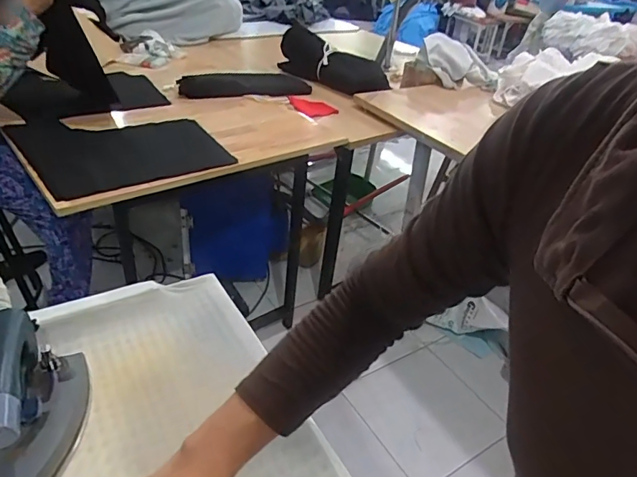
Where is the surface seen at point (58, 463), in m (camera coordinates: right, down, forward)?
(-0.276, 0.240, 0.501)

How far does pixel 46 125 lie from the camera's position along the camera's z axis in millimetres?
1307

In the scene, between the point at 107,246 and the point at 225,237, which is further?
the point at 107,246

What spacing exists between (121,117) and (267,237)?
835 mm

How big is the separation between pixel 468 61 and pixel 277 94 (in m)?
0.753

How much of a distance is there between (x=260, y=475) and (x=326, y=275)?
1.459 m

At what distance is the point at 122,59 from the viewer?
1.836 m

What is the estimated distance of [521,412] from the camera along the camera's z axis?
0.293 m

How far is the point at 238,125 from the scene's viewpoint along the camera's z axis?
4.700ft

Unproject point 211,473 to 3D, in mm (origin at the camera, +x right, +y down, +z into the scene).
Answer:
(-97, 215, 429)

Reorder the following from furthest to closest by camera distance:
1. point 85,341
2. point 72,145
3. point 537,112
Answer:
1. point 72,145
2. point 85,341
3. point 537,112

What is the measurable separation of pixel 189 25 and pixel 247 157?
3.964 feet

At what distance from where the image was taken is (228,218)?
1.867 meters

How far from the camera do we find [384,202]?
262.3 centimetres

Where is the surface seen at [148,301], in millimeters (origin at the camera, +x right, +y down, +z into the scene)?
(-255, 94, 708)

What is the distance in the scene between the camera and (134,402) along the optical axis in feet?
1.895

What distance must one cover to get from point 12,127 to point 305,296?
1352mm

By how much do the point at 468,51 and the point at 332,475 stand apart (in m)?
1.694

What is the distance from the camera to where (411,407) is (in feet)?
4.975

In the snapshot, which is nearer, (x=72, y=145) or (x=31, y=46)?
(x=31, y=46)

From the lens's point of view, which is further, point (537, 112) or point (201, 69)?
point (201, 69)

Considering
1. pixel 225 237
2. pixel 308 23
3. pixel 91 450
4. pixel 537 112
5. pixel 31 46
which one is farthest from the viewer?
pixel 308 23

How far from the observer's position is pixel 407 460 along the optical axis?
4.660 ft
